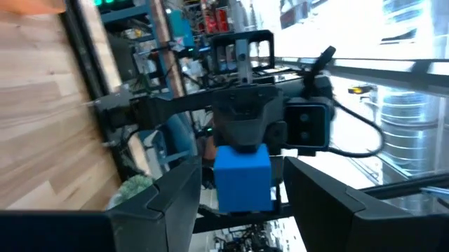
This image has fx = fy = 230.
Am I right that the cube is wider than 7 centimeters? Answer: No.
